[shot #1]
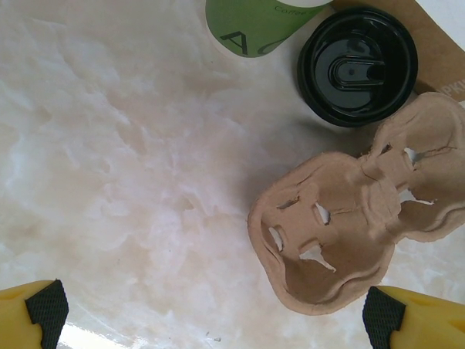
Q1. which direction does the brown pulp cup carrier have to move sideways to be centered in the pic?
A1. Left.

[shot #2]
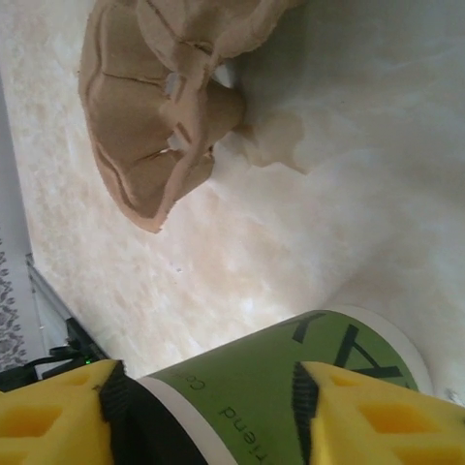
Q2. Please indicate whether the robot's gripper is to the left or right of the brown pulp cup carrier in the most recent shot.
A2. Right.

